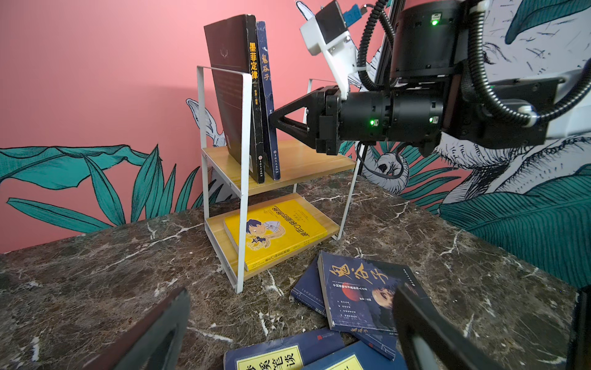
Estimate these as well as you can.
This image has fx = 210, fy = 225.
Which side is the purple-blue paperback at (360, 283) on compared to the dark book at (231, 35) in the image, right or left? right
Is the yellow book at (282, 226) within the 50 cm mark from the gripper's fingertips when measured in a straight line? yes
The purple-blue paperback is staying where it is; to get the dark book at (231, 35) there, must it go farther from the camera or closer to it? farther
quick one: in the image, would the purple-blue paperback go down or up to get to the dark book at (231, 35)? up
